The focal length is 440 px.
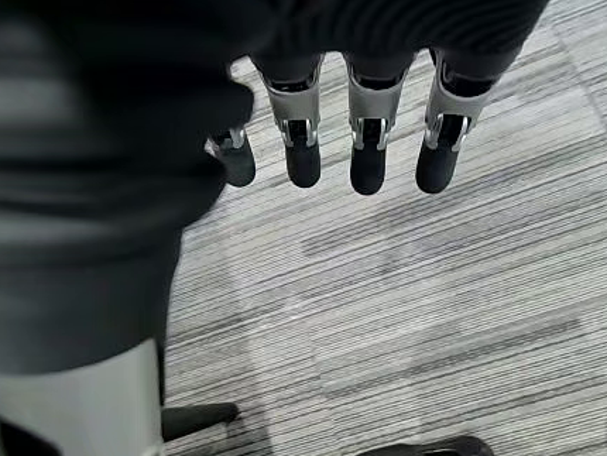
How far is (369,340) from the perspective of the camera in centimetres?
58.2

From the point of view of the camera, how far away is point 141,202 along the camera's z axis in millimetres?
63

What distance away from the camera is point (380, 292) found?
598 mm

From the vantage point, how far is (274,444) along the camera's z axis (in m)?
0.58

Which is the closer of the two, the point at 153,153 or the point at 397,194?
the point at 153,153

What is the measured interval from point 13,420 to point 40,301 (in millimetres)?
23

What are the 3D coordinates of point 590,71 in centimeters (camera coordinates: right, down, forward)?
(39.1, -21.1, 61.3)

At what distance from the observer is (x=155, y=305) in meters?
0.07

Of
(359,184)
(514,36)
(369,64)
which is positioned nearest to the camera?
(514,36)

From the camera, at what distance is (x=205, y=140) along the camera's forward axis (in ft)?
0.24

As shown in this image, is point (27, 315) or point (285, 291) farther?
point (285, 291)

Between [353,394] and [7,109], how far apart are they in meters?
0.57

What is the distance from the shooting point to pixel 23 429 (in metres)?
0.07

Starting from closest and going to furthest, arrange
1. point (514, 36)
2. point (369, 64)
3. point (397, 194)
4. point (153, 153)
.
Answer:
point (153, 153) → point (514, 36) → point (369, 64) → point (397, 194)

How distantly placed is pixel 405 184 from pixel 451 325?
0.21 meters

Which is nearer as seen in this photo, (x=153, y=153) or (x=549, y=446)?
(x=153, y=153)

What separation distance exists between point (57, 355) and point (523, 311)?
1.874 feet

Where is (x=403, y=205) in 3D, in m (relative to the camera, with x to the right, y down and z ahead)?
(0.141, -0.031, 0.628)

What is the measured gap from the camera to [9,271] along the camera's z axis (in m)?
0.06

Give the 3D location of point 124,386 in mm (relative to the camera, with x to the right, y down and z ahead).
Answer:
(-29, 26, 71)

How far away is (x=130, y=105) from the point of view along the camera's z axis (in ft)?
0.19

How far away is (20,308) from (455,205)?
1.964ft

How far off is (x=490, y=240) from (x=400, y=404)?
0.25m
